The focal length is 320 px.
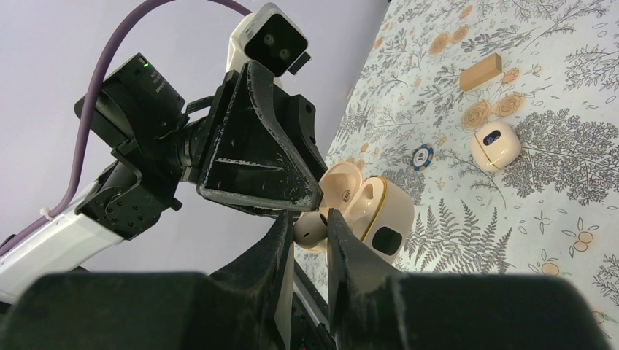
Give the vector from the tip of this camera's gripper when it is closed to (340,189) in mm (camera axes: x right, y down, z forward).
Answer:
(16, -12, 25)

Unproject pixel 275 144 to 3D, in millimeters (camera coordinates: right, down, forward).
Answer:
(-23, -21, 195)

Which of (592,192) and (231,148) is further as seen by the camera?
(592,192)

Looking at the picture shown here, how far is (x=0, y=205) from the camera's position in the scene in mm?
623

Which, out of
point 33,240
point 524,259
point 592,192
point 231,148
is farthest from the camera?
point 33,240

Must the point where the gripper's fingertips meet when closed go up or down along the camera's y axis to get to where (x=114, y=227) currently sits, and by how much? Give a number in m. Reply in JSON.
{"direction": "down", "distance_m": 0.029}

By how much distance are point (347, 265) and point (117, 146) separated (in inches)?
10.53

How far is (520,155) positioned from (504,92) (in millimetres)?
89

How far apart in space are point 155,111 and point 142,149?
0.114 ft

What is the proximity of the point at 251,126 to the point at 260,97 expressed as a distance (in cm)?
2.0

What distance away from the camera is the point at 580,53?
0.984 ft

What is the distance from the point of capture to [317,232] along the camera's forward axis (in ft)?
0.471

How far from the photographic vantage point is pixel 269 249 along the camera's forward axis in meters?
0.096

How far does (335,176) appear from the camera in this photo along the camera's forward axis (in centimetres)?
17.2

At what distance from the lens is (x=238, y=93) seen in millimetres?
215

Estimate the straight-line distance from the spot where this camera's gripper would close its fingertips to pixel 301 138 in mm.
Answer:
93

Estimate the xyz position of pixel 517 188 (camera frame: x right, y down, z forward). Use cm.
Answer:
(20.1, 1.0, 30.8)

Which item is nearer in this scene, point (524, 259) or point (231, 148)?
point (231, 148)

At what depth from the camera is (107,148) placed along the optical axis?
0.662 meters

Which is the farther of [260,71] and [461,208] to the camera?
[461,208]

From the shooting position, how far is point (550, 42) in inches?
13.03

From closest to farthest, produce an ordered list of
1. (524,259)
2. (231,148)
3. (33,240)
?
(231,148)
(524,259)
(33,240)

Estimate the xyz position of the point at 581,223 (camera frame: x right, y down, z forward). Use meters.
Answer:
(0.217, 0.036, 0.251)

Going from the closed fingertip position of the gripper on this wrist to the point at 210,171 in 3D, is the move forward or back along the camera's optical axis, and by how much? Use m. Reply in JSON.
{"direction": "forward", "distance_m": 0.050}

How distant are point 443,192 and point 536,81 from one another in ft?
0.505

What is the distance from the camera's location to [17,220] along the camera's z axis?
2.085 feet

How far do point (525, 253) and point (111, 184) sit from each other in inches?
15.04
